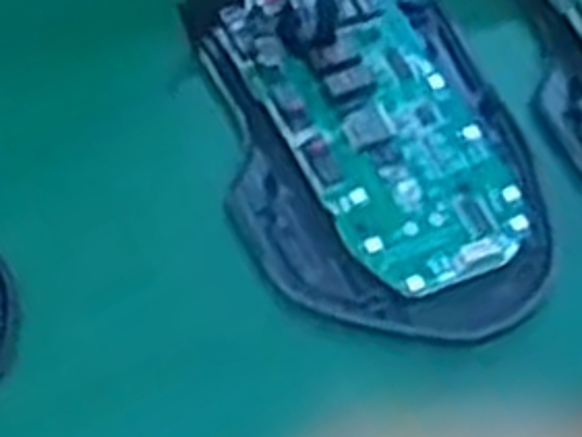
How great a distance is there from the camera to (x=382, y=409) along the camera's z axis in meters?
0.35

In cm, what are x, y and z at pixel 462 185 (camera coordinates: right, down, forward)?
(4.1, -0.8, 38.0)

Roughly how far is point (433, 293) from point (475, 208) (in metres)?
0.03

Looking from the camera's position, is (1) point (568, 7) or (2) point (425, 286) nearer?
(2) point (425, 286)

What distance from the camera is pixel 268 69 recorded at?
1.273 ft

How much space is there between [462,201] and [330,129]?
0.04 m

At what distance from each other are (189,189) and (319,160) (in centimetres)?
3.3

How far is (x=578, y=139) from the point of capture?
0.40m

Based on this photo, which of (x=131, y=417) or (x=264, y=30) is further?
(x=264, y=30)

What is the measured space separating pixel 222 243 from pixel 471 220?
0.06 meters

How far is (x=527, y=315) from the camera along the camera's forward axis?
36.7 centimetres

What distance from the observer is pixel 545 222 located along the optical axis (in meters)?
0.38

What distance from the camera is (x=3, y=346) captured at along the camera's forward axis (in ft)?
1.16

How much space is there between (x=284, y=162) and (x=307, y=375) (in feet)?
0.18

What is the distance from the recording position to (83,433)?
34.4 cm

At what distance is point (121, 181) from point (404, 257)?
0.07m

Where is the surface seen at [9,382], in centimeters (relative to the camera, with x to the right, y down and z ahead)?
(-6.4, 3.7, 34.8)

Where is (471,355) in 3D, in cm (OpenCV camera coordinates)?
(4.1, 3.1, 36.1)

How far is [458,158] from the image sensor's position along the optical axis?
384 mm

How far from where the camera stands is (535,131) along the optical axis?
398 millimetres
